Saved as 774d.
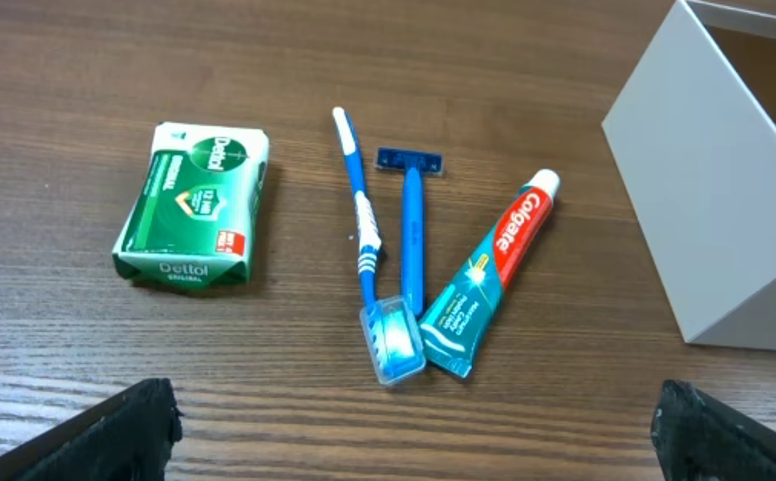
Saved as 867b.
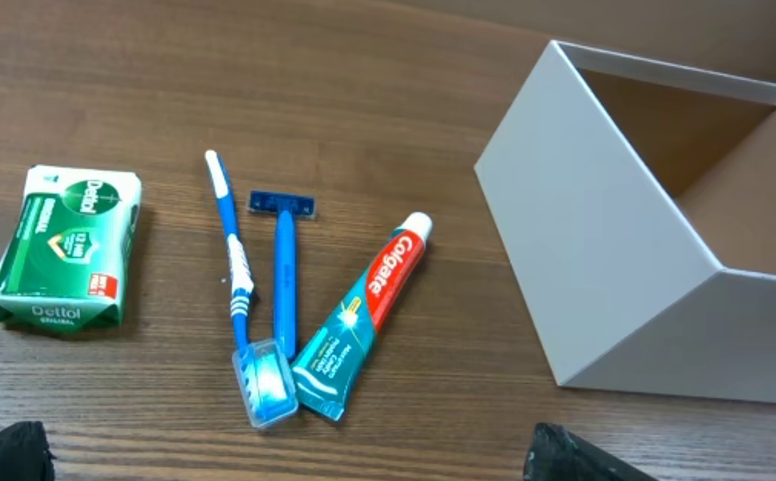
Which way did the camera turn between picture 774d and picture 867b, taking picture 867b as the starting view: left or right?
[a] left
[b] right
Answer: a
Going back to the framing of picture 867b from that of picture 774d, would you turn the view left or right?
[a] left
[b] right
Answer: b
